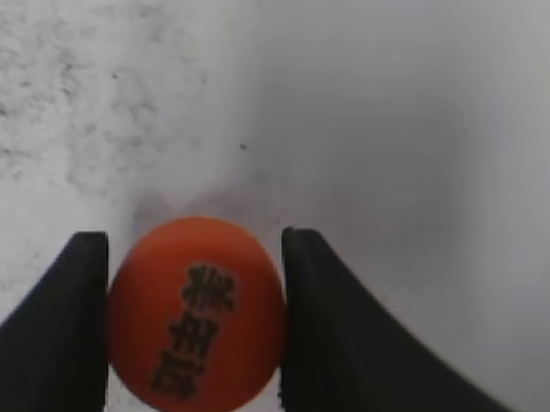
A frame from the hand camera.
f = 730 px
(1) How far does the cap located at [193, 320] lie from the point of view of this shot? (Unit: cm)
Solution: About 10.8cm from the camera.
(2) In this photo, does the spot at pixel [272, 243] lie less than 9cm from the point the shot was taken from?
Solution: No
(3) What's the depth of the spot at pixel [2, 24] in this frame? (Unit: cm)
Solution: 14.8cm from the camera.
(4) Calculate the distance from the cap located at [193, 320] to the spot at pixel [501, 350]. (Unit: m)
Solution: Roughly 0.071m in a straight line.
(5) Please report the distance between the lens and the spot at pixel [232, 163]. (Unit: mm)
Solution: It's roughly 149mm from the lens.
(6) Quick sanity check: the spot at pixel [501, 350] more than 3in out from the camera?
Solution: Yes
